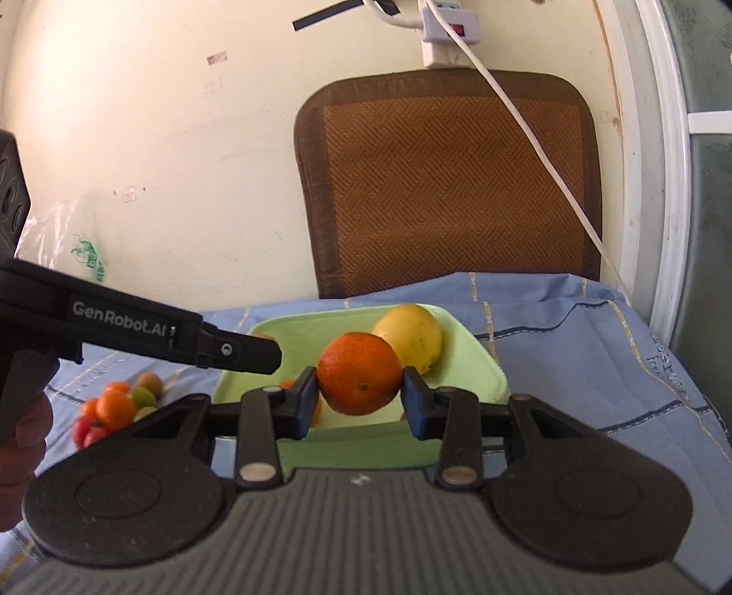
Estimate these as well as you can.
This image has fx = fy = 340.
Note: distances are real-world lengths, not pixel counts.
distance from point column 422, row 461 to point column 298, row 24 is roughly 49 centimetres
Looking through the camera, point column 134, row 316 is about 9 centimetres away.
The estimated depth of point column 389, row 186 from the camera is 38 centimetres.
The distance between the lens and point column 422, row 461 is 18 centimetres.
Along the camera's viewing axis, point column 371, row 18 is 33 centimetres out.
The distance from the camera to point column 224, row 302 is 49 centimetres.
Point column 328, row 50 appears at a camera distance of 35 centimetres.
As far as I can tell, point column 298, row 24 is 34 centimetres from the camera.
